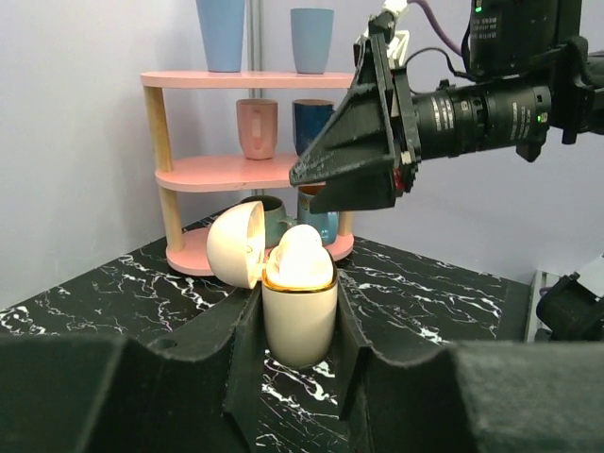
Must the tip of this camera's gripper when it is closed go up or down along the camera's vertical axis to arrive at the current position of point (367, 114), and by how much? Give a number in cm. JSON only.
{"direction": "up", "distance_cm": 10.6}

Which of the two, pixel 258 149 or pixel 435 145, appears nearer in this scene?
pixel 435 145

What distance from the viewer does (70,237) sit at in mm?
674

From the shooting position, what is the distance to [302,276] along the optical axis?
0.330 feet

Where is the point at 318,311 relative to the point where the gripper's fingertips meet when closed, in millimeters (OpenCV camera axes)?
(6, 3, -49)

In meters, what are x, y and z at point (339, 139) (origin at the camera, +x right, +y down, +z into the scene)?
(0.027, -0.068, 0.276)

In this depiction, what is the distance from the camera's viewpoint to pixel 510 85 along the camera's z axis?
283 mm

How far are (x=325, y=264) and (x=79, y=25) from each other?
0.70 meters

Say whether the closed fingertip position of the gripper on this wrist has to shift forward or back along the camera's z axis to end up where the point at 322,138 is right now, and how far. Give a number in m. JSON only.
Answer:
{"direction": "forward", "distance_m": 0.130}

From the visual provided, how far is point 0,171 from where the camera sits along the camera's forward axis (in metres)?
0.56

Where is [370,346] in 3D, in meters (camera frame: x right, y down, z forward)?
(0.013, 0.023, 0.072)

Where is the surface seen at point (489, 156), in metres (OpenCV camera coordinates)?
(0.373, -0.148, 0.733)

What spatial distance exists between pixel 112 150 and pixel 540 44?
689 millimetres

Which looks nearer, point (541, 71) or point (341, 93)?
point (541, 71)

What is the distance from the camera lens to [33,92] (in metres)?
0.56

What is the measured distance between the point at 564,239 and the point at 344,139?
667 mm

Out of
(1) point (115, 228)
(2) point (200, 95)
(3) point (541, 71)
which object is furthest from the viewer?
(2) point (200, 95)

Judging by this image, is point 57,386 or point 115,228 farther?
point 115,228

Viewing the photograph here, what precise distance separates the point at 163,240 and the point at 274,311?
2.626 ft

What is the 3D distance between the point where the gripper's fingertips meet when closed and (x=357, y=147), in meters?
0.15

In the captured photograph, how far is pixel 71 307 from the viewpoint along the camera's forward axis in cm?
61.9

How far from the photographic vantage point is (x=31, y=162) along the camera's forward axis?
0.59 metres

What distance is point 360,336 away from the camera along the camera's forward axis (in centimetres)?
8.0

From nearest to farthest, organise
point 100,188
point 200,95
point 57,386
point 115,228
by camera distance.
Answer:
point 57,386
point 100,188
point 115,228
point 200,95

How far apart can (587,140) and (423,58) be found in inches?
13.05

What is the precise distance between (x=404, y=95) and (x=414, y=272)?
20.93 inches

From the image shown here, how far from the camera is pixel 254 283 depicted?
117mm
